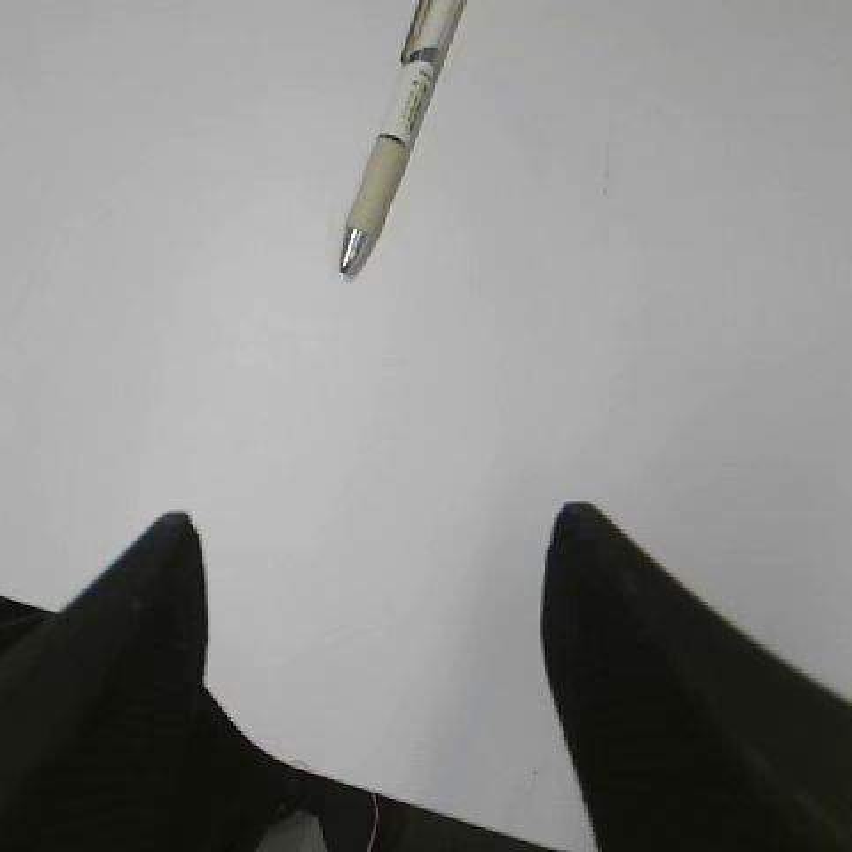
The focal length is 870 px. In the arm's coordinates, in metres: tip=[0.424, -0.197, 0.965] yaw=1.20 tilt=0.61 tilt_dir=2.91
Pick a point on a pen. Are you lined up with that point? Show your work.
Pen: at (391, 160)
Spot straight below the gripper: (417, 562)
Gap right in the picture ≈ -0.006 m
Gap up in the picture ≈ 0.143 m
Picture right, in the arm's axes = (cos(yaw), sin(yaw)) = (cos(1.20), sin(1.20)) = (0.362, 0.932)
Picture up, in the arm's axes = (-sin(yaw), cos(yaw)) = (-0.932, 0.362)
Move = gap right * picture right + gap up * picture up = -0.006 * (0.362, 0.932) + 0.143 * (-0.932, 0.362) = (-0.135, 0.046) m
Goal = tip + move = (0.424, -0.197) + (-0.135, 0.046) = (0.289, -0.151) m
Length of the move = sqrt((-0.135)^2 + 0.046^2) = 0.143 m
Lined up (within 0.02 m)? 0.143 >= 0.02, so no
